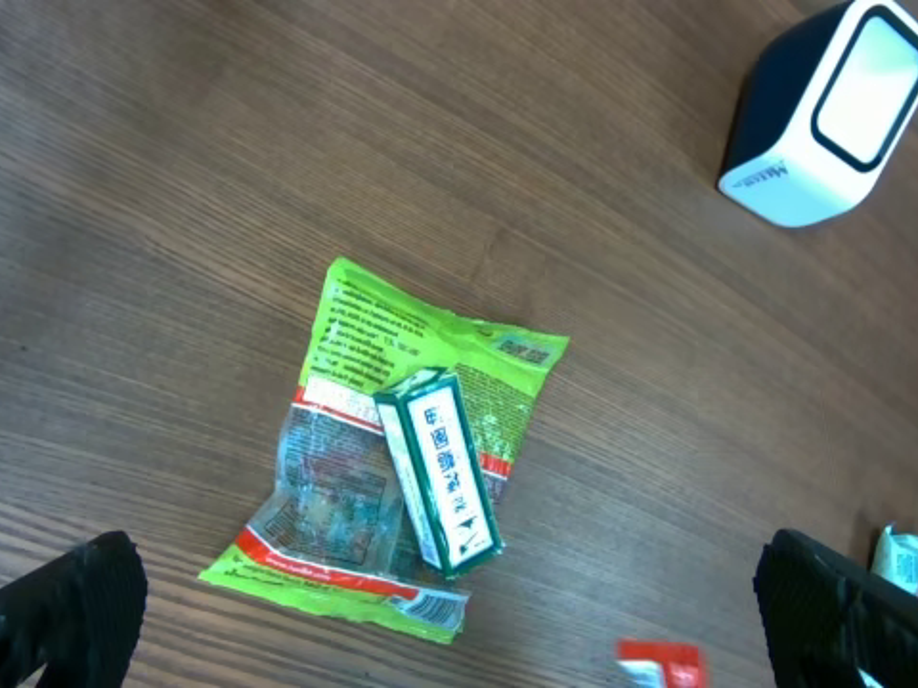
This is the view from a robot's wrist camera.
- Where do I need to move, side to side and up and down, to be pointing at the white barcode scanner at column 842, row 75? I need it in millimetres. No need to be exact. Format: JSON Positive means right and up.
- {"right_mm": 235, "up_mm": 56}
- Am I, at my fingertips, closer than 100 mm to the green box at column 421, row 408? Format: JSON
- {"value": false}
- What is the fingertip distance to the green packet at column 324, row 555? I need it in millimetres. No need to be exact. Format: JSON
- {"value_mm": 205}
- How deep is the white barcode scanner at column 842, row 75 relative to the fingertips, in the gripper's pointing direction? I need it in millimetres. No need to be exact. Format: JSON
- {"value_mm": 336}
